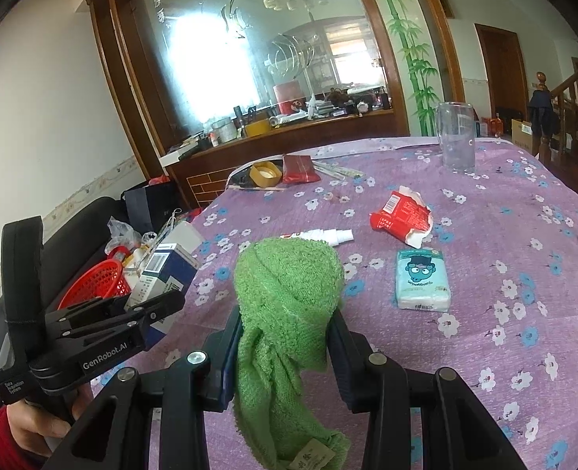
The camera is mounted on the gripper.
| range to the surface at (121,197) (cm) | 120.4 |
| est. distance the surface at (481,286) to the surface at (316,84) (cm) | 101.6 |
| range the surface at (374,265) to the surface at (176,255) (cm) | 21.8 |
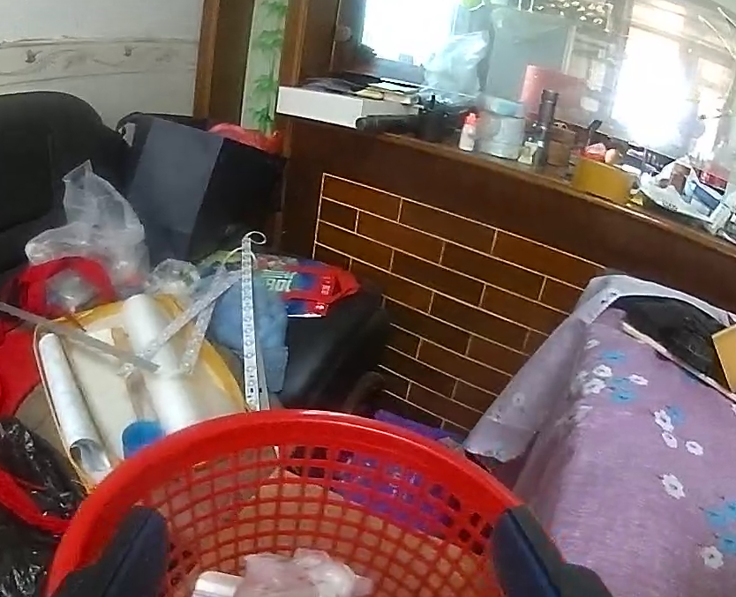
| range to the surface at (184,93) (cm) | 146.1 |
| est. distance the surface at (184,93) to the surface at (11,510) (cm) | 127.9 |
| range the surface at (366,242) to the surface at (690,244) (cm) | 63.0 |
